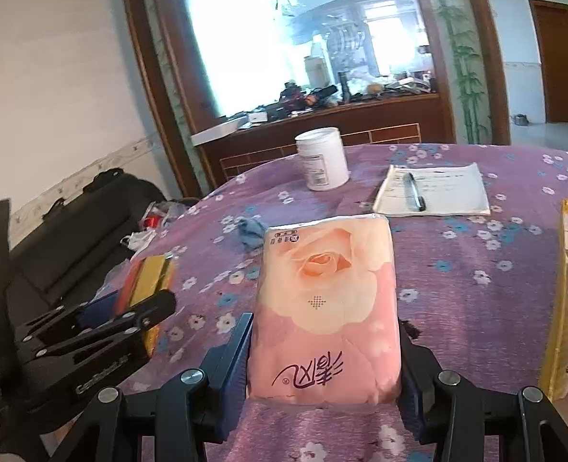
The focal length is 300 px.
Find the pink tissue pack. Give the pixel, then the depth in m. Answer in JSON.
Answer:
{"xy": [325, 310], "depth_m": 0.096}

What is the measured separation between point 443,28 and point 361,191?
3.434 feet

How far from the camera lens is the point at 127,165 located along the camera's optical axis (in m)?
1.593

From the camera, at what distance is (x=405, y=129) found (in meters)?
1.073

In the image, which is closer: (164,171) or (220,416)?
(220,416)

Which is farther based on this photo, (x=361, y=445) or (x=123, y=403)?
(x=361, y=445)

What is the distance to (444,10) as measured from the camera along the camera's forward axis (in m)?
0.852

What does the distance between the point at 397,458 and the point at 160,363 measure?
24.5 cm

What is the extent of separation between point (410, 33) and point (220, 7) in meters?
1.074

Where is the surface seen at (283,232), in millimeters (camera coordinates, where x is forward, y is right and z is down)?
(124, 0, 1)

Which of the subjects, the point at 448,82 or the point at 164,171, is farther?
the point at 164,171

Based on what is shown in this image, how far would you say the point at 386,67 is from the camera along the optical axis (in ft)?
3.670

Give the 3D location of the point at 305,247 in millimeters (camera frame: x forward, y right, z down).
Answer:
(116, 8, 7)

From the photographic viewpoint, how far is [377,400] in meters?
0.075

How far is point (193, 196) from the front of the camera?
1.793m

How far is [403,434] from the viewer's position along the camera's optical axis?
0.146 meters

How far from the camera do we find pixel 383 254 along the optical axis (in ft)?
0.341

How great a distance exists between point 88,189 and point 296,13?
136.3 cm
